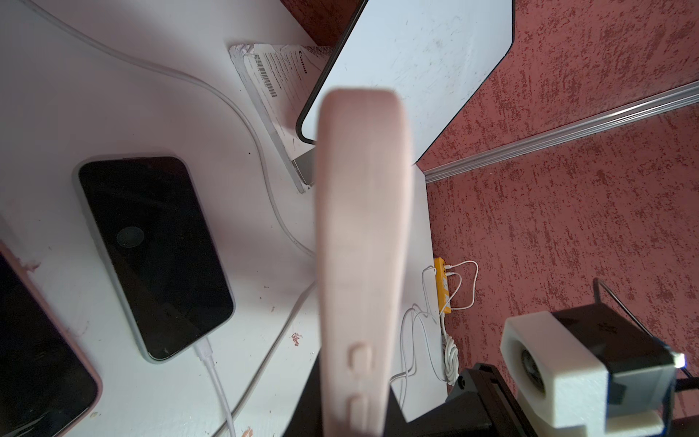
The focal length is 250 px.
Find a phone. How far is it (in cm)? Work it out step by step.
Pixel: (154, 241)
Edge pixels: (124, 158), (190, 344)
Size in the image = √((190 − 124)² + (344 − 158)²) = 197 px
Actual size ≈ 14.7 cm
Distance from the camera = focal length × actual size ÷ size in the image = 250 × 14.7 ÷ 197 = 18.7 cm
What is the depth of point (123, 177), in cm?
18.5
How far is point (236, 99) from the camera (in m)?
0.293
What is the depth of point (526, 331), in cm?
10.9
